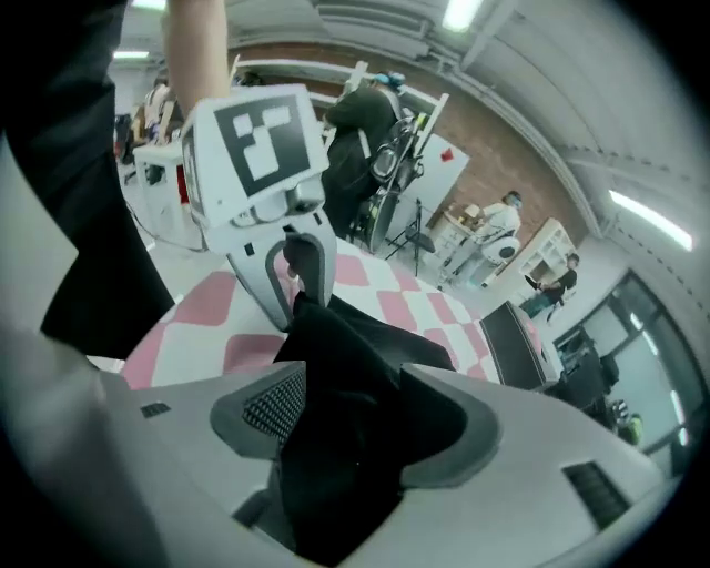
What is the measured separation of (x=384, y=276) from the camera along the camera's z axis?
1.114ft

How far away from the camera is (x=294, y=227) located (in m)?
0.138

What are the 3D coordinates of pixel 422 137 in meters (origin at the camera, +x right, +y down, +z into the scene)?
(0.774, -1.638, 1.454)

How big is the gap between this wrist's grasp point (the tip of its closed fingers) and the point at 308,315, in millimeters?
71

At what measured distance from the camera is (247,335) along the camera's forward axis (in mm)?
163

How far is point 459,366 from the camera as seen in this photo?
25.0cm

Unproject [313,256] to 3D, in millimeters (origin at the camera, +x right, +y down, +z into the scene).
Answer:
(-42, -27, 171)

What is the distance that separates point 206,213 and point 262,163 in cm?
4.0

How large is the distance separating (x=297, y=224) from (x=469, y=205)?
119.50 inches

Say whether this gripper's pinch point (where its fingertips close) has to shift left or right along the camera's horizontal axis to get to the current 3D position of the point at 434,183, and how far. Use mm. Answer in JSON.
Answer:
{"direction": "right", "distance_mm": 987}

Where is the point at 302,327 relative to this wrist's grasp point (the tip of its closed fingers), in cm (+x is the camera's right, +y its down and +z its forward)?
(-4.2, -0.9, 4.9)

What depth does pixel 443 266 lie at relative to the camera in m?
2.505

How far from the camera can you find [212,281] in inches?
7.21

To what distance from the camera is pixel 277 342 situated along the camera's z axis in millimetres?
174

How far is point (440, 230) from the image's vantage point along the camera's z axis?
7.340 ft

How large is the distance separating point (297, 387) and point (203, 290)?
19.0cm

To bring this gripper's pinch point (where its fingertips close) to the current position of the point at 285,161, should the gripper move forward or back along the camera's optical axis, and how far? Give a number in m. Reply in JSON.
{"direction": "back", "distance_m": 0.023}

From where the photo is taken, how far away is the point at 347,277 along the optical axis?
11.53 inches

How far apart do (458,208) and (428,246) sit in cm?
116.4

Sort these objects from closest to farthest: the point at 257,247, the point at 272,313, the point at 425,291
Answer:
the point at 257,247 → the point at 272,313 → the point at 425,291

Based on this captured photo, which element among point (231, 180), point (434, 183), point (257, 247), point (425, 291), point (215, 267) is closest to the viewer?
point (231, 180)

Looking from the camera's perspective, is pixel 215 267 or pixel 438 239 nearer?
pixel 215 267

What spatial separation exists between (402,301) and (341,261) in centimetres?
13.9

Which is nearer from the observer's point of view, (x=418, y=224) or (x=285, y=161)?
(x=285, y=161)

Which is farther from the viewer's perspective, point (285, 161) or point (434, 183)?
point (434, 183)

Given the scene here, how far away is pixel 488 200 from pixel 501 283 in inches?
58.96

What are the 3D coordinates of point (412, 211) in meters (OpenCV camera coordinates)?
(0.762, -0.923, 2.010)
